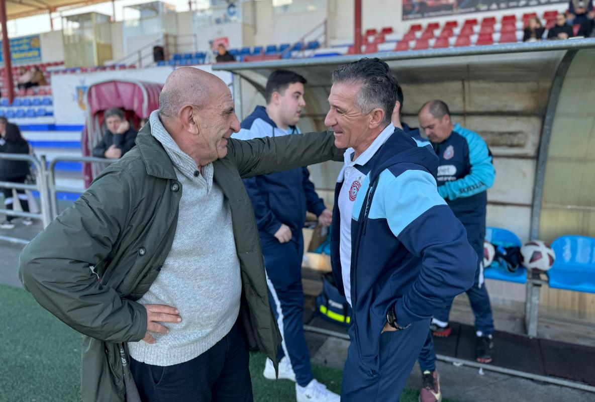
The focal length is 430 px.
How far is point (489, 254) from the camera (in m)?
3.562
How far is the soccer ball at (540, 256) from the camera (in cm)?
345.5
